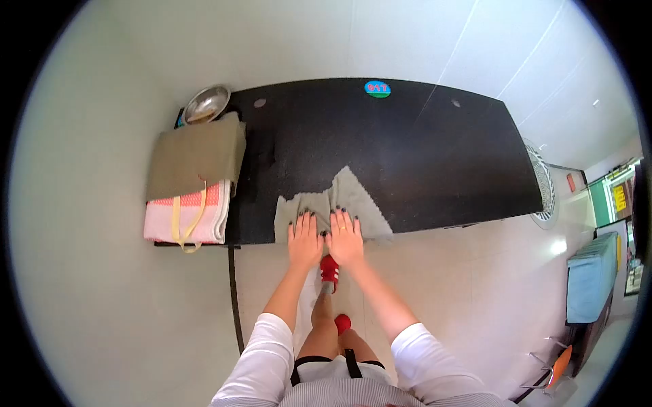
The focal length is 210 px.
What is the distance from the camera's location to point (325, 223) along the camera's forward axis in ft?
1.779

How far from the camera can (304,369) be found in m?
0.466

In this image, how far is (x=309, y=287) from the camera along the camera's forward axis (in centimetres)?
215.2

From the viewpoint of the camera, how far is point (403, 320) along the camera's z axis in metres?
0.308

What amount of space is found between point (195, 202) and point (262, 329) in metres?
0.422

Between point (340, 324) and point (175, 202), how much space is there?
1105 mm

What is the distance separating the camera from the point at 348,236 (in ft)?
1.720

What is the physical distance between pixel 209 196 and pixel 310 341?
1.917ft

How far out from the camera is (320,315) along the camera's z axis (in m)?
0.824

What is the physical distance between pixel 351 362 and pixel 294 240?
0.406 metres

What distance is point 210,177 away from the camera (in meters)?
0.509

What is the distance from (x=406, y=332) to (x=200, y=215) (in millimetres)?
559

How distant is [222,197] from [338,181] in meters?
0.325

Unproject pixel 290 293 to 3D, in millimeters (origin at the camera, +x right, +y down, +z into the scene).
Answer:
(-79, 161, 387)

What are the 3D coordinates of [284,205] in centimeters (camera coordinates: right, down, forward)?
(-12.4, -1.9, 55.5)

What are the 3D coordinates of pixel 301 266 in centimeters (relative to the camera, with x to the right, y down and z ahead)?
(-6.4, 12.2, 45.9)

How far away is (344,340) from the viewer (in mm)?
692

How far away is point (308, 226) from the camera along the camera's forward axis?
542mm
